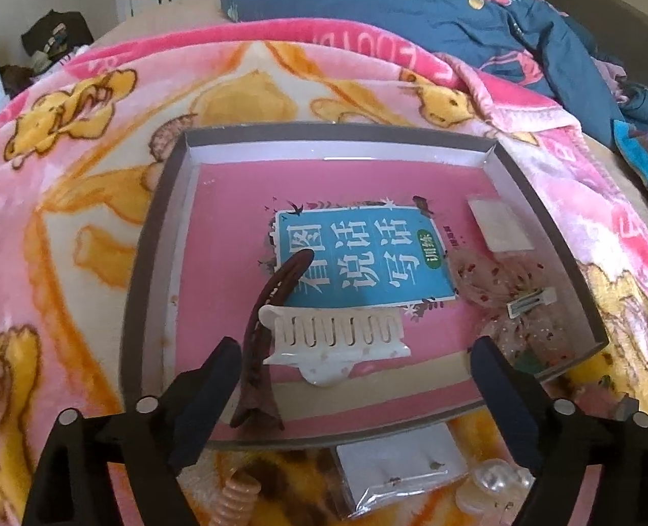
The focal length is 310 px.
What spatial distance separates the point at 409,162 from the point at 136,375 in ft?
0.92

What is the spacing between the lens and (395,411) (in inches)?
6.27

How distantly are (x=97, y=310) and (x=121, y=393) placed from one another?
0.09 meters

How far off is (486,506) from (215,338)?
7.13 inches

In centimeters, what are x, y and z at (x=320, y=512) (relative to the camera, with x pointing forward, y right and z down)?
(12.3, -0.6, 12.8)

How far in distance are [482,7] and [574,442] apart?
59.2 centimetres

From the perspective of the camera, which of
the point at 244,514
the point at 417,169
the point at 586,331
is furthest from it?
the point at 417,169

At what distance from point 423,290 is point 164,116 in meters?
0.33

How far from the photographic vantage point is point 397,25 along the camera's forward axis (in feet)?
1.19

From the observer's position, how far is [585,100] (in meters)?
0.39

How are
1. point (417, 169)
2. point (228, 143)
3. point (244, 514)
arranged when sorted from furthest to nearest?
point (417, 169), point (228, 143), point (244, 514)

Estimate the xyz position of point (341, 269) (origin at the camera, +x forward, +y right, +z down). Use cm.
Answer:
(20.7, 1.1, 0.4)

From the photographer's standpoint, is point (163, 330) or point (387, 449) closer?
point (387, 449)

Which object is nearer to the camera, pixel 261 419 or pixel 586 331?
pixel 261 419

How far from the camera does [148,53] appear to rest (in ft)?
1.23

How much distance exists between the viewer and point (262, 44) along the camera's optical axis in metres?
0.36

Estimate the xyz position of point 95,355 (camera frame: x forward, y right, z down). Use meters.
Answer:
(0.157, -0.151, 0.059)

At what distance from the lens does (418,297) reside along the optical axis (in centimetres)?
20.3

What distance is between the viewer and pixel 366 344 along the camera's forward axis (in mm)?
146

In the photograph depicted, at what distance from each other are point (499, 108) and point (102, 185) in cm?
49.8

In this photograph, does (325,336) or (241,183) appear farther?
(241,183)

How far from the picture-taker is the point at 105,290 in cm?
18.1

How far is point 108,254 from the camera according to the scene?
0.20 m
